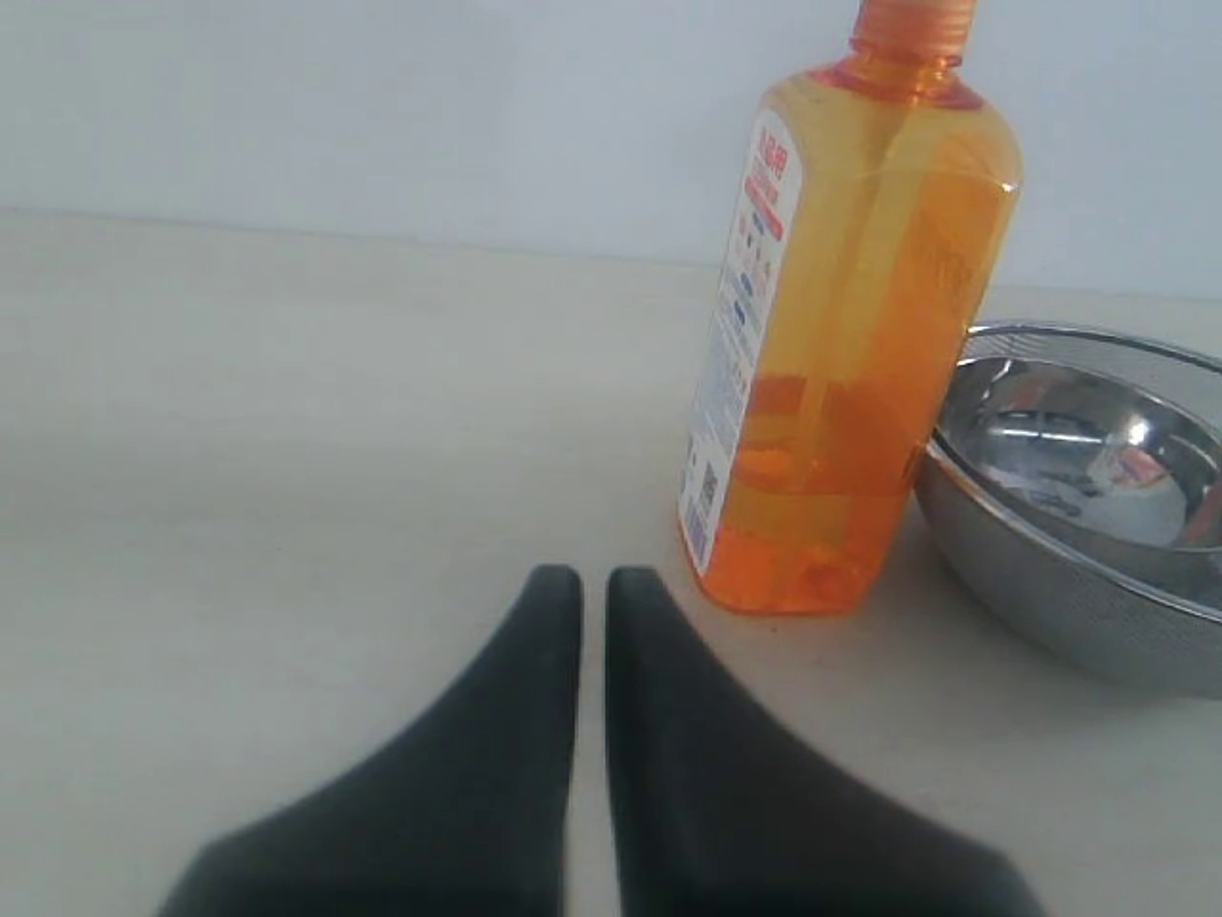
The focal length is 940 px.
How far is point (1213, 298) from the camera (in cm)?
72.3
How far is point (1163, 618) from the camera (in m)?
0.306
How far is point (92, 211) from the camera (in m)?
0.636
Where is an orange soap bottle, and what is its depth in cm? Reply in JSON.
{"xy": [841, 325], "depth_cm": 31.8}
